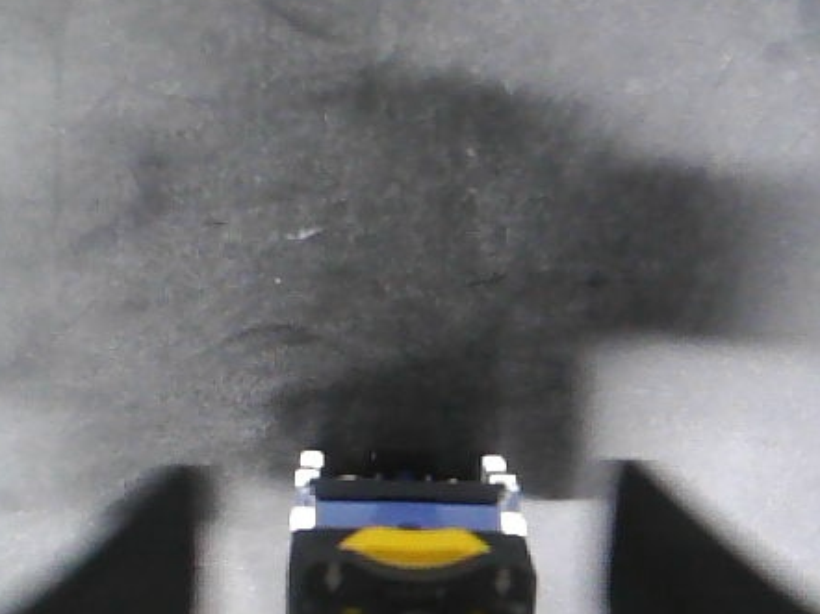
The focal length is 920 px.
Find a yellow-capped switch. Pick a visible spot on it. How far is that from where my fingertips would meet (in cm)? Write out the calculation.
Where the fingertips would meet: pixel (403, 532), depth: about 12.0 cm
Yellow-capped switch: pixel (412, 550), depth: about 11.1 cm
Forward = object depth - fingertip depth = 11.1 - 12.0 = -0.9 cm
Right of the fingertips: about 0.1 cm
Down from the fingertips: about 0.0 cm
Total distance = sqrt(forward^2 + right^2 + down^2) = sqrt((-0.9)^2 + 0.1^2 + 0.0^2) = 0.9 cm
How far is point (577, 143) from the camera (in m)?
0.127
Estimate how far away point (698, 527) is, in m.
0.099
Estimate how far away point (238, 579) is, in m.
0.141
